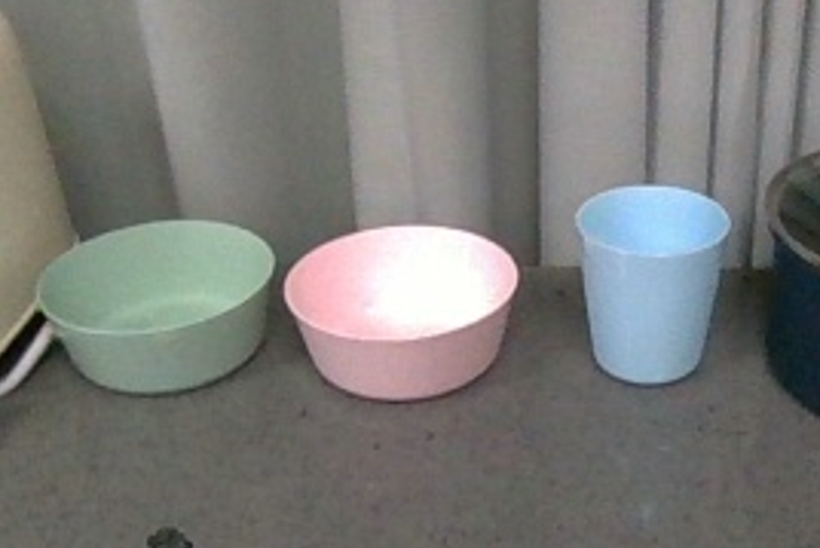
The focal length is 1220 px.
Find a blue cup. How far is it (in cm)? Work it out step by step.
Pixel: (650, 240)
Edges: (621, 377), (660, 188)
Span in the image = sqrt((660 - 621)^2 + (377 - 188)^2) = 193 px
True span: about 10.1 cm
Distance from the camera = focal length * true span / span in the image = 1220 * 10.1 / 193 = 63.8 cm
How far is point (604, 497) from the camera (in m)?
0.546
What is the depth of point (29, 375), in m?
0.620
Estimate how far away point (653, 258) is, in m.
0.578
